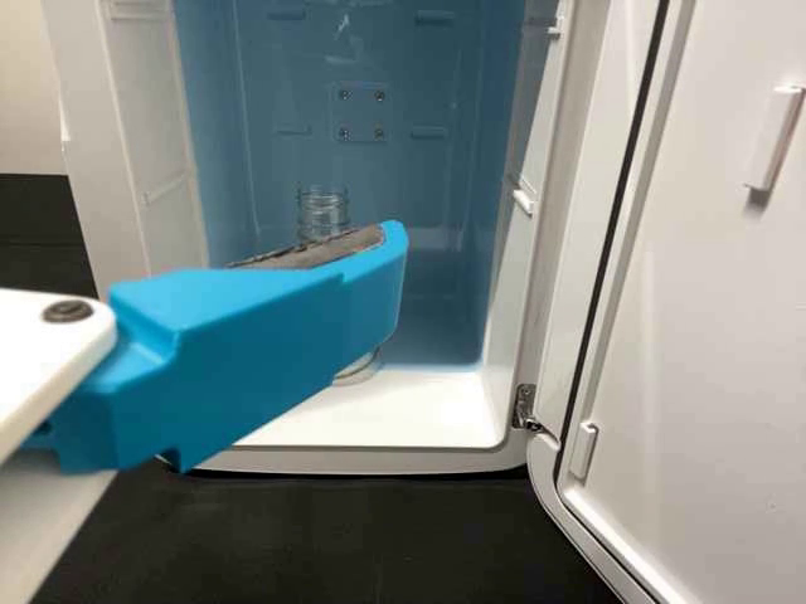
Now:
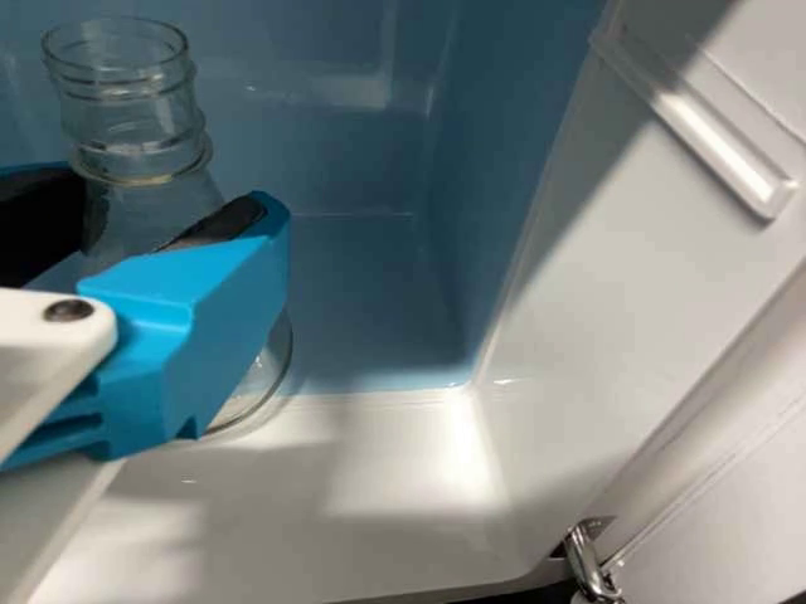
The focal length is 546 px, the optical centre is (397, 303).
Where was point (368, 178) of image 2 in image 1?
[426, 273]
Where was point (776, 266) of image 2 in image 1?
[532, 227]
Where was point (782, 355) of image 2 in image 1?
[550, 263]
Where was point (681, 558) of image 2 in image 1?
[550, 377]
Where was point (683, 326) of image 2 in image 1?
[523, 263]
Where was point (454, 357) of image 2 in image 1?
[472, 358]
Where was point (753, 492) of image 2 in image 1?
[558, 324]
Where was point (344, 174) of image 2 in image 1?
[411, 271]
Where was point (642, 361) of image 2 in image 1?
[519, 286]
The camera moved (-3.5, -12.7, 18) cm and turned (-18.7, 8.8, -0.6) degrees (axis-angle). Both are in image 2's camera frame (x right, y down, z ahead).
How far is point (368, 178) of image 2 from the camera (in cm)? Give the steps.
Same point in image 1: (426, 273)
Lens distortion: small
With the camera's turn undone = (426, 273) rotated by (18.7, -8.8, 0.6) degrees = (341, 83)
Shift in y = 83 − 178 = -95 px
Pixels from centre = 83 − 303 = -220 px
Depth = (focal length × move down − pixels from centre × move ahead) ÷ shift = (546 × (-12.7) − (-220) × 18) ÷ (-95) = (-6934.2 − (-3960)) ÷ (-95) = -2974.2 ÷ (-95) = 31.3 cm
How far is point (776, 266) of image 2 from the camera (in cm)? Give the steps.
Same point in image 1: (532, 227)
Lens distortion: small
With the camera's turn undone = (532, 227) rotated by (18.7, -8.8, 0.6) degrees = (456, 35)
Shift in x = 456 − 776 = -320 px
Pixels from centre = 456 − 397 = 59 px
Depth = (focal length × move right − pixels from centre × move ahead) ÷ shift = (546 × (-3.5) − 59 × 18) ÷ (-320) = (-1911 − 1062) ÷ (-320) = -2973 ÷ (-320) = 9.3 cm
